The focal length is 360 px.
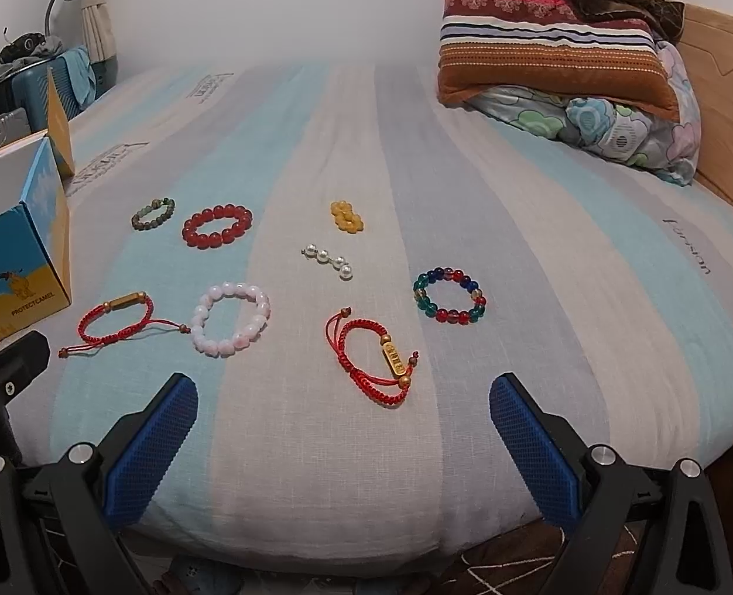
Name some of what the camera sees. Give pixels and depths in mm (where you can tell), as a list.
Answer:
- pearl strand [328, 260]
- folded blanket [561, 55]: 626 mm
- gold tag [394, 358]: 251 mm

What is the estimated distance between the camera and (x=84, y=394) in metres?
0.202

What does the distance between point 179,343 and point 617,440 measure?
13.44 inches

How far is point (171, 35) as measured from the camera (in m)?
0.939

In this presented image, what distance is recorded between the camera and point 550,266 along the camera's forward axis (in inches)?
13.74

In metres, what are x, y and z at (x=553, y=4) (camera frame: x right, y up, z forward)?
(0.535, 0.793, 0.644)

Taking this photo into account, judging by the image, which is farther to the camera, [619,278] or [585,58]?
[585,58]

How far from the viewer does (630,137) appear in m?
0.628

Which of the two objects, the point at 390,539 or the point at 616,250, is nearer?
the point at 390,539

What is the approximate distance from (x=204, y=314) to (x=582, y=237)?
1.440 ft

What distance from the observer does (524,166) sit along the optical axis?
57.3 cm

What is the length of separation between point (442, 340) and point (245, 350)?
0.147 meters

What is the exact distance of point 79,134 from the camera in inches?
25.82

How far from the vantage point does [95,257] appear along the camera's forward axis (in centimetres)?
30.9

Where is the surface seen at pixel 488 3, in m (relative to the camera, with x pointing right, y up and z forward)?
(0.358, 0.812, 0.714)

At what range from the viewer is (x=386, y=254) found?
1.129 ft

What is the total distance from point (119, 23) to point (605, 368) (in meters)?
1.716

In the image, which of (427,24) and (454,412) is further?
(427,24)
